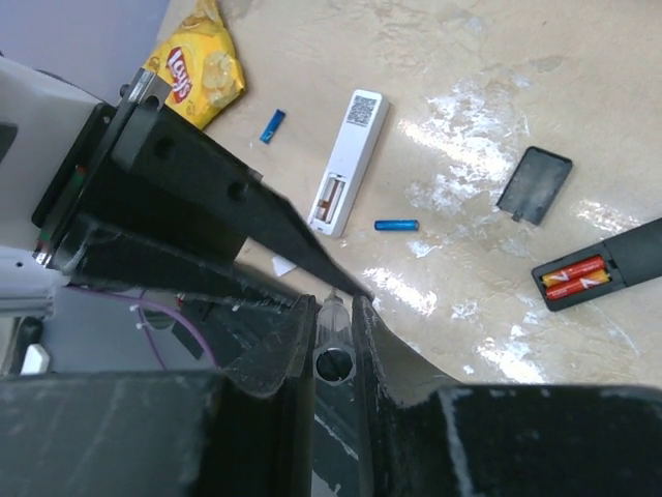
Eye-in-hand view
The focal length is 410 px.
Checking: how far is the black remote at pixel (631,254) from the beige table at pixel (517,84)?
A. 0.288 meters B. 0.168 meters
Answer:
B. 0.168 meters
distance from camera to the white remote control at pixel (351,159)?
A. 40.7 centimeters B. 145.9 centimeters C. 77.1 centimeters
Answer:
A. 40.7 centimeters
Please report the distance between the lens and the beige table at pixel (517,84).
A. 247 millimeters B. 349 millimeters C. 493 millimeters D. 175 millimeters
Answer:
B. 349 millimeters
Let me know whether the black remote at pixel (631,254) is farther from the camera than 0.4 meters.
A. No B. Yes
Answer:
A. No
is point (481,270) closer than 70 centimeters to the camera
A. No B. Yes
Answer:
B. Yes
